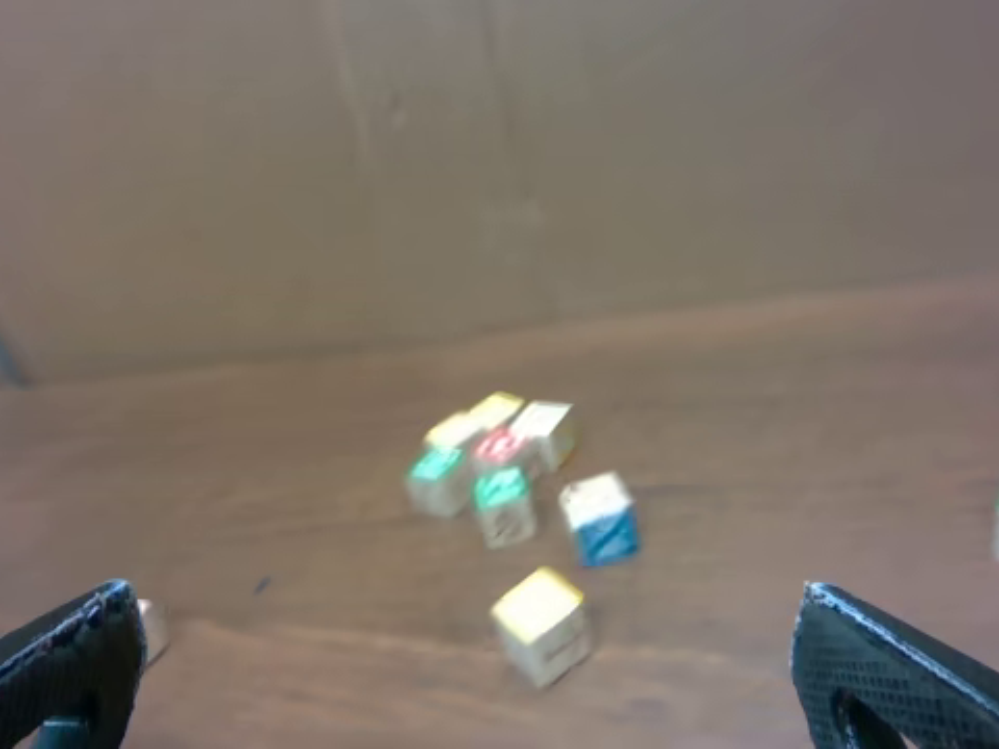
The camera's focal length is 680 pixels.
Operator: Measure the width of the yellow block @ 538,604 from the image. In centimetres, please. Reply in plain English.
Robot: For the yellow block @ 538,604, the width is 3 cm.
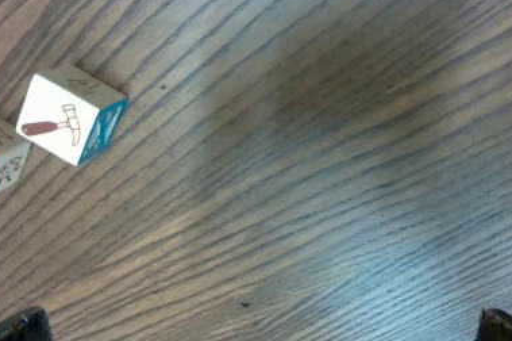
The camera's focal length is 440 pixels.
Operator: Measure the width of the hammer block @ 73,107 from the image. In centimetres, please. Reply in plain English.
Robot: For the hammer block @ 73,107, the width is 4 cm.
